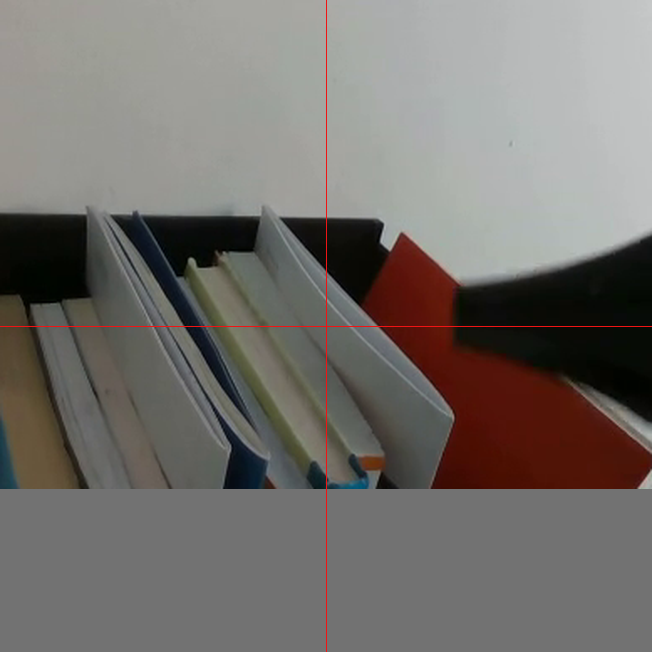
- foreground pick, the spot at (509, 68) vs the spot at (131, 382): spot at (131, 382)
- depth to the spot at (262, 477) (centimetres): 35.9
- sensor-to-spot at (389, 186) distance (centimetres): 61.2
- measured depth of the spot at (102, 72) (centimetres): 51.1
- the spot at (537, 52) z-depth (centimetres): 60.6
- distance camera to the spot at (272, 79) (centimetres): 54.7
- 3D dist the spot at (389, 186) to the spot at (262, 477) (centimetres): 28.5
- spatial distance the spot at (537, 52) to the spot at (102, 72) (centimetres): 25.7
